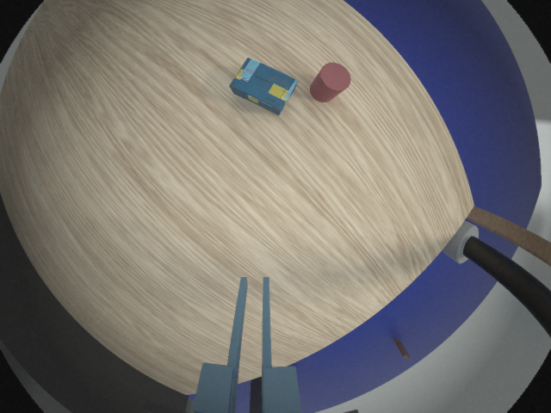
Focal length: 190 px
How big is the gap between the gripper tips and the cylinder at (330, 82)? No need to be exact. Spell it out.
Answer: One hundred ninety millimetres
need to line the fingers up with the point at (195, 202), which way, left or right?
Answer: Left
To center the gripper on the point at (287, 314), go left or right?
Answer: Right
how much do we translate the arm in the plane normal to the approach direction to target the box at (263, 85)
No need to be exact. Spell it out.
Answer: Seven millimetres right, one hundred sixty-four millimetres up
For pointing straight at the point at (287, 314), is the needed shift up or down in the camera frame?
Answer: Down
